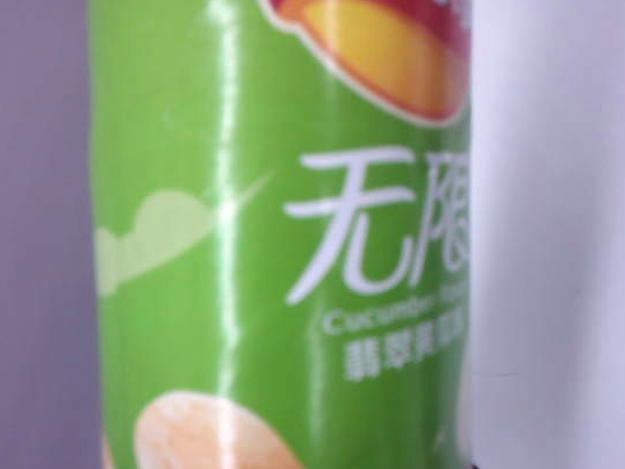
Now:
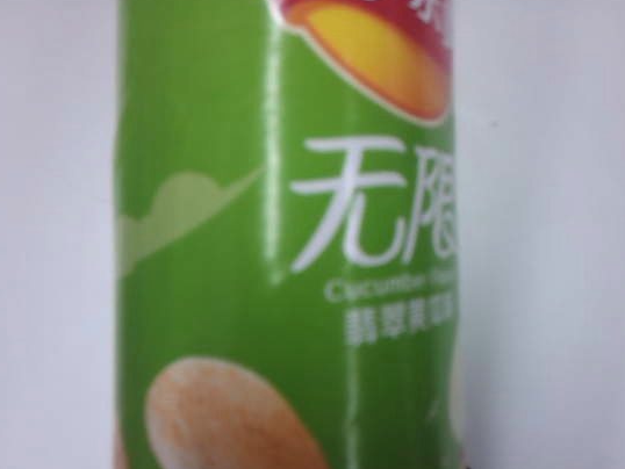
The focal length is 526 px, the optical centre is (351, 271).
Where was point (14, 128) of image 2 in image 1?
hidden
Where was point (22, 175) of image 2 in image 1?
hidden
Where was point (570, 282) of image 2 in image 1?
out of view
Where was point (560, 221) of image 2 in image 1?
out of view
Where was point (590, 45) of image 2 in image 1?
out of view
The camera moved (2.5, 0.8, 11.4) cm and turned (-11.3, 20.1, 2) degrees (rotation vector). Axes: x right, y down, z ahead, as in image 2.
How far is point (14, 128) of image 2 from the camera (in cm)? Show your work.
Same point in image 1: hidden, so can't triangulate
Estimated depth ≈ 23.0 cm
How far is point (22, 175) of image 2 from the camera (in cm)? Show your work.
Same point in image 1: hidden, so can't triangulate
Estimated depth ≈ 22.7 cm
